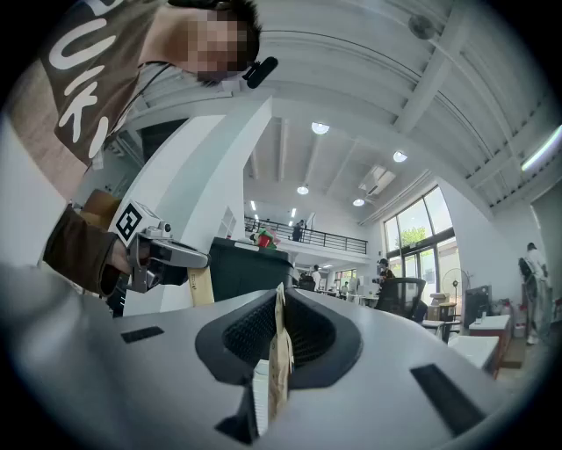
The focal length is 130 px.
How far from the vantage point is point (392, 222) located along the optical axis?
4.943 m

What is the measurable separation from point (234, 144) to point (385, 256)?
6.708m

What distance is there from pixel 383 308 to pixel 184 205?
1332 millimetres

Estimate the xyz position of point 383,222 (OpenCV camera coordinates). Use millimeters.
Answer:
(4887, -67, 5503)

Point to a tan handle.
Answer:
(279, 356)

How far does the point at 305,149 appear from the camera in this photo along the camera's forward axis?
4729 mm

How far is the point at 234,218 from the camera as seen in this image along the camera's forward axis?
273.7 cm

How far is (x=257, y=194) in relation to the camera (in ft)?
21.546

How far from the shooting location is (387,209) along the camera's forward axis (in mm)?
5007

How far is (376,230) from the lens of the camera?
19.002ft

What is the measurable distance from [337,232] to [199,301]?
22.605ft

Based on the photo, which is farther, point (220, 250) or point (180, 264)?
point (220, 250)

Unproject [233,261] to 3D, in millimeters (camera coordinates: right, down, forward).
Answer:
(-257, 197, 665)

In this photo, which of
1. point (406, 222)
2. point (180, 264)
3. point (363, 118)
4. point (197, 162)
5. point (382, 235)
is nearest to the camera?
point (180, 264)

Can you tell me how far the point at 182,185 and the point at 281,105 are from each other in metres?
1.234

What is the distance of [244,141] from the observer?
0.753 metres

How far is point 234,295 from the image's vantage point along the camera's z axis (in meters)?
0.607

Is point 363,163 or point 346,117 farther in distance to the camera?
point 363,163
